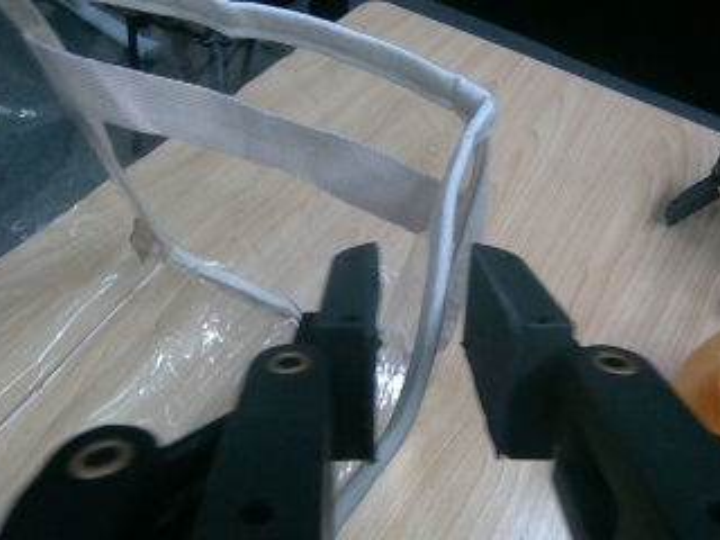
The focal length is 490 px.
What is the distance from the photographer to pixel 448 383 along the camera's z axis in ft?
0.979

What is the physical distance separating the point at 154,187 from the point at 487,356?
359mm

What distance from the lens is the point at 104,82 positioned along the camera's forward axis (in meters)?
0.197

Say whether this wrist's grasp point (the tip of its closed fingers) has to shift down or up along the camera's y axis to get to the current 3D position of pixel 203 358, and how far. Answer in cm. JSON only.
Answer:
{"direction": "down", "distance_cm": 4.8}

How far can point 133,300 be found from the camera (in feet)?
1.084

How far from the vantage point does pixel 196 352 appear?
31.0 cm

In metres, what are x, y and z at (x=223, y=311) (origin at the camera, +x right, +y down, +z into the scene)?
(-0.090, 0.028, 0.326)

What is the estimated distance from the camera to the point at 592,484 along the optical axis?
0.064 metres

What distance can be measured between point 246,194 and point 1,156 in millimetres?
1220

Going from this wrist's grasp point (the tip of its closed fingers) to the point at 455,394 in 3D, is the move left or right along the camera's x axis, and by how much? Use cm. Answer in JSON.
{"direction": "right", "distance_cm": 4.4}

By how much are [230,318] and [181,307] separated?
35 mm

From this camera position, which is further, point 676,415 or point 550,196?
point 550,196

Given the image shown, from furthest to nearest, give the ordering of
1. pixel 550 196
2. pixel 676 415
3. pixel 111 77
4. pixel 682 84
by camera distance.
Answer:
pixel 682 84 > pixel 550 196 > pixel 111 77 > pixel 676 415

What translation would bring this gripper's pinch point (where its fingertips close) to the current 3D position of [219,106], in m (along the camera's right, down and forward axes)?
(-0.070, -0.073, 0.086)

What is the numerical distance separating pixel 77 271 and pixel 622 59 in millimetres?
1338

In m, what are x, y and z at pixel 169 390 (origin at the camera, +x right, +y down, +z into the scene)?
(-0.114, 0.072, 0.296)

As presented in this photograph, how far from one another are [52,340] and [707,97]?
55.34 inches

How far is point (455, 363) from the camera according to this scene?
1.004ft

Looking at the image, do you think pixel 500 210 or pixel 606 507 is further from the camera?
pixel 500 210

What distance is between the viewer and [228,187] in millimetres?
389

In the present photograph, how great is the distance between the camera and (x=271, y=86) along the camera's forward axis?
1.517ft

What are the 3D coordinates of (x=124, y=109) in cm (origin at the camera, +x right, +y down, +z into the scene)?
(-9.6, -6.6, 20.3)

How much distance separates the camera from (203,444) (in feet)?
0.218

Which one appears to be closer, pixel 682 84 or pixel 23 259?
pixel 23 259

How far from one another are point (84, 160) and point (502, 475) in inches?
51.58

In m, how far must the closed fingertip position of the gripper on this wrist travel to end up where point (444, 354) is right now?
0.206

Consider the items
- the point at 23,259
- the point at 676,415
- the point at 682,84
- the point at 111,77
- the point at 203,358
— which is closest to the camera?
the point at 676,415
